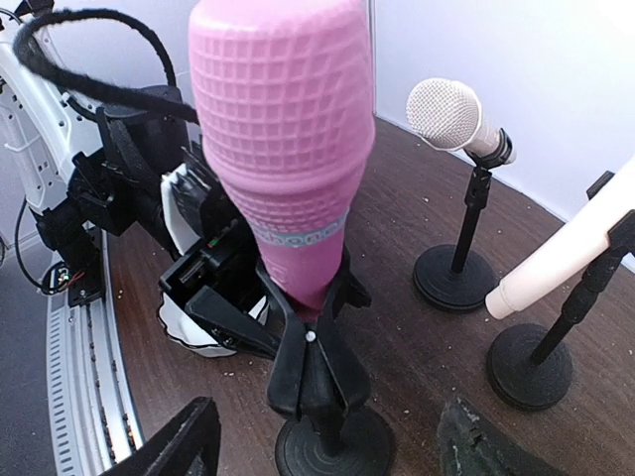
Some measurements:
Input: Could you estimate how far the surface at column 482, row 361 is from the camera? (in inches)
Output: 13.1 inches.
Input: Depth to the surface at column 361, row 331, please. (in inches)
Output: 14.9 inches.
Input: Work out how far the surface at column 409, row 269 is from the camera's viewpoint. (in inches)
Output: 17.6 inches.
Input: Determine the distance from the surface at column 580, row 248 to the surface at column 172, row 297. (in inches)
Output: 10.4 inches.
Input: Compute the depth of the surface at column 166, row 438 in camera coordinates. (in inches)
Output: 2.6 inches.
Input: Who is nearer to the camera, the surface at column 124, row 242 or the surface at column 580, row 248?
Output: The surface at column 580, row 248.
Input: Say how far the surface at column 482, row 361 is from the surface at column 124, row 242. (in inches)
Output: 23.0 inches.
